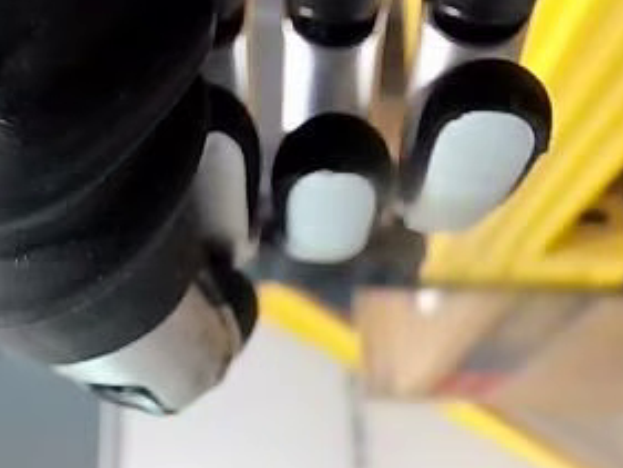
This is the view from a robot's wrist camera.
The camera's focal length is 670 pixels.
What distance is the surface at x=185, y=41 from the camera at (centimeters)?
The depth is 6.7 centimeters.
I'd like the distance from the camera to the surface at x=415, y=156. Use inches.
Depth: 4.7 inches.
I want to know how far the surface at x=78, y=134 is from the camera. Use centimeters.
5.9 centimeters, roughly.
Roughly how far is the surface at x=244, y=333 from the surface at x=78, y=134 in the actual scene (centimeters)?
approx 6.8 centimeters
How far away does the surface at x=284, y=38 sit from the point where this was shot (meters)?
About 0.118 meters from the camera.
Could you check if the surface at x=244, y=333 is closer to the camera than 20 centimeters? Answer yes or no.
Yes.
